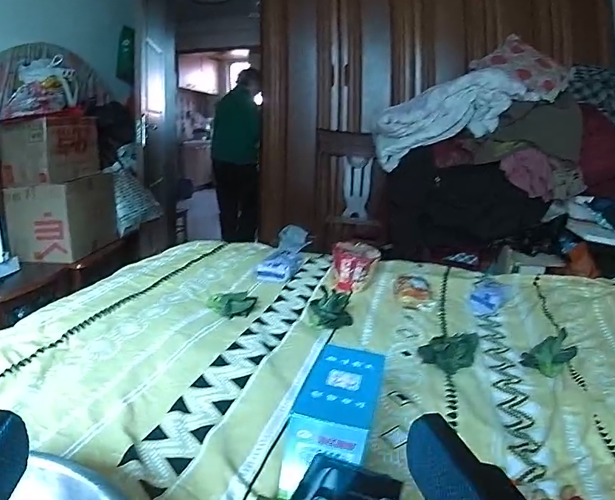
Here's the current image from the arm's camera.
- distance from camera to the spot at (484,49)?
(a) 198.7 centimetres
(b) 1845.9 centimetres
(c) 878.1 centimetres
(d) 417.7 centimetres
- (a)
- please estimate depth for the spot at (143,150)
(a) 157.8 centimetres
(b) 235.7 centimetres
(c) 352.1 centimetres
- (b)
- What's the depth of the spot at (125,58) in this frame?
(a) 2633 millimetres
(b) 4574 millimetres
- (a)
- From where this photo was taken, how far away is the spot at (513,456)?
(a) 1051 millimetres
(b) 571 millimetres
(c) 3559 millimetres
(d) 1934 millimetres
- (b)
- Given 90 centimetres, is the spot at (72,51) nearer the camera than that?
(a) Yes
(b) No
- (b)
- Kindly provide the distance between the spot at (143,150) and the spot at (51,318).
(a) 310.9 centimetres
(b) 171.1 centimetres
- (b)
